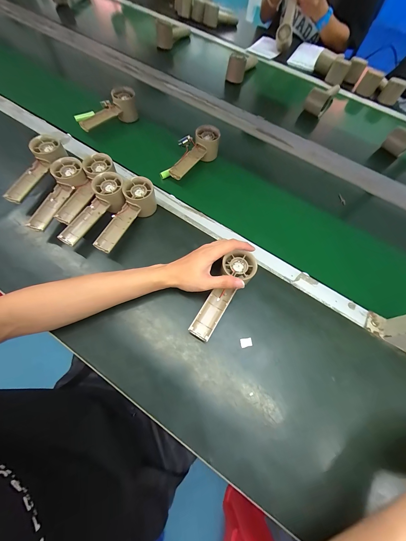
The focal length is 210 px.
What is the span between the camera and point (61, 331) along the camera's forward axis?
325 millimetres

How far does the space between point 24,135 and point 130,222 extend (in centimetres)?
47.4

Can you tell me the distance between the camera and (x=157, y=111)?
0.59m

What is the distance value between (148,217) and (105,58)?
641mm

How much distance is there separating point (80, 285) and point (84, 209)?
16.4cm

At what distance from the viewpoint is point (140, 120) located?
0.58 meters

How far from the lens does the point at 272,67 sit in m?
0.81

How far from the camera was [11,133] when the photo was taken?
1.901 feet

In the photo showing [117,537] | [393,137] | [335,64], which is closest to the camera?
[117,537]

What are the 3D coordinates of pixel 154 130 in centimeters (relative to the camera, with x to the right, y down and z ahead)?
(-14.8, -42.5, 62.8)

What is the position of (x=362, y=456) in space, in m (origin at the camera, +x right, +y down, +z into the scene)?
(0.217, 0.254, 0.284)

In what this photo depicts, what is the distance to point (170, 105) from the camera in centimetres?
60.8

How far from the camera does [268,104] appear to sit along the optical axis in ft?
3.29

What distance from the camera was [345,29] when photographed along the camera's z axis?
842mm

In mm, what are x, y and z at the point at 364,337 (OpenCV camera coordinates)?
(278, 115, 357)

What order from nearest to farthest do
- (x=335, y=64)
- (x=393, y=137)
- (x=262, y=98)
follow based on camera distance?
(x=393, y=137)
(x=335, y=64)
(x=262, y=98)

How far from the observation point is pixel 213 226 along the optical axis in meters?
0.43

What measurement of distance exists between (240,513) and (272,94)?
1.72 m

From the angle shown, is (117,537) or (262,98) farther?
(262,98)

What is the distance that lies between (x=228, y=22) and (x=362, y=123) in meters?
0.70

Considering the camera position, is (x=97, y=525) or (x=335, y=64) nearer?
(x=97, y=525)

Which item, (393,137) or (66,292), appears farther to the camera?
(393,137)

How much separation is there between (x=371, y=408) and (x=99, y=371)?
0.41m
